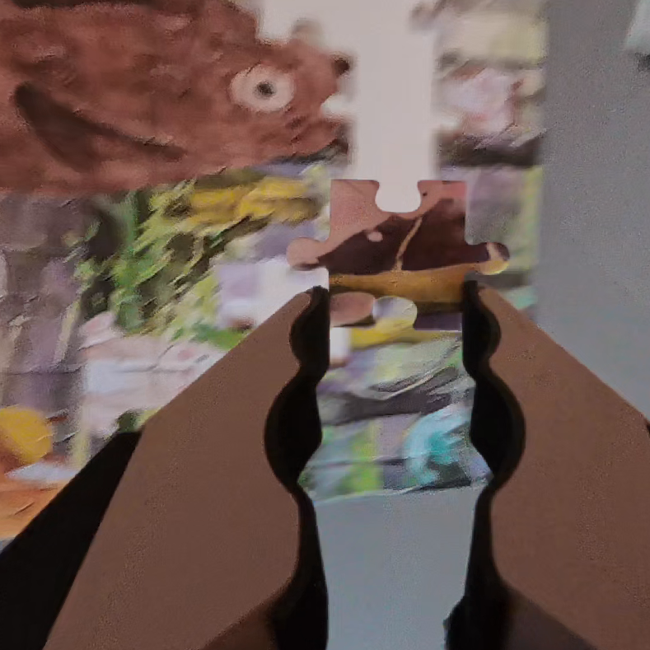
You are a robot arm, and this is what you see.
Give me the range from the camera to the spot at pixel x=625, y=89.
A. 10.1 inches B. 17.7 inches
A
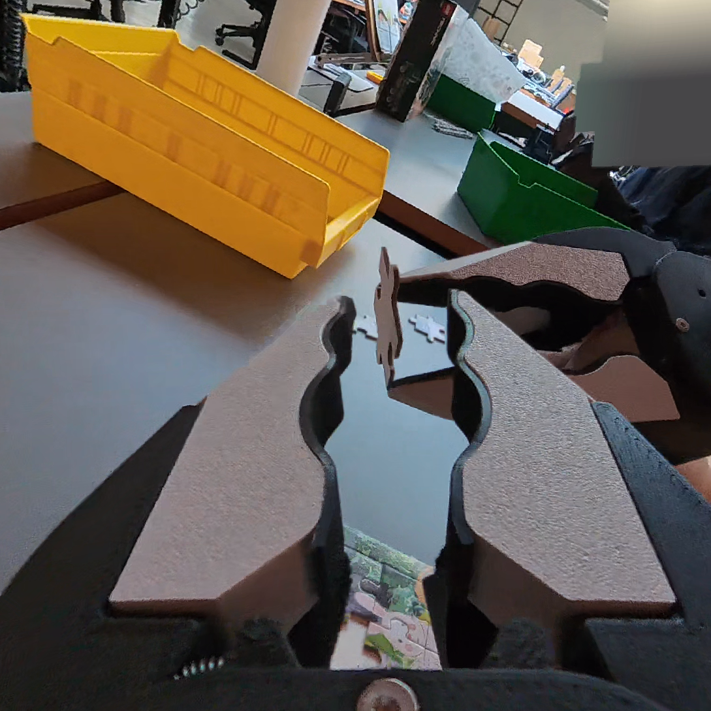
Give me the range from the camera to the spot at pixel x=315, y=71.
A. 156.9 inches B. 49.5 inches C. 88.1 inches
B
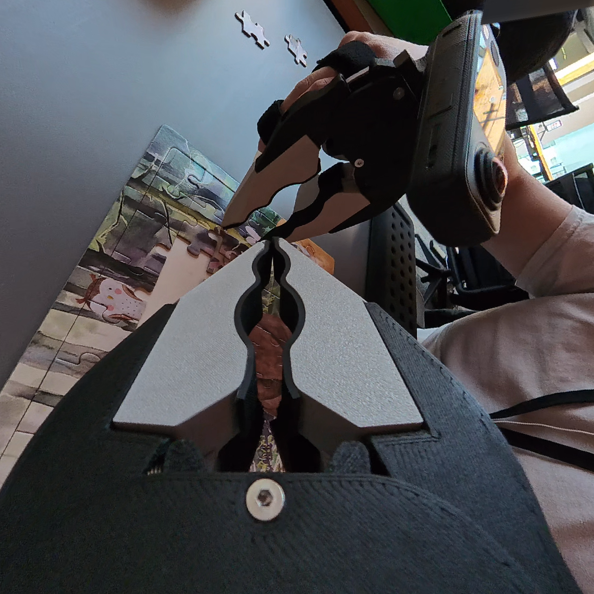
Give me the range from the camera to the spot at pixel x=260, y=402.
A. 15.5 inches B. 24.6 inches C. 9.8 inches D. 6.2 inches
C
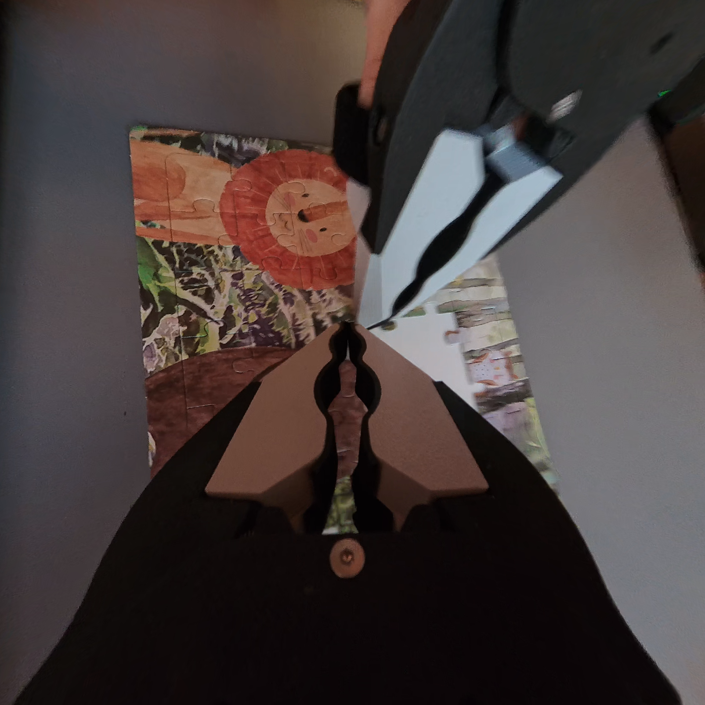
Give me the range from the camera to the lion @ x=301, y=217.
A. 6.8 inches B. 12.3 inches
A
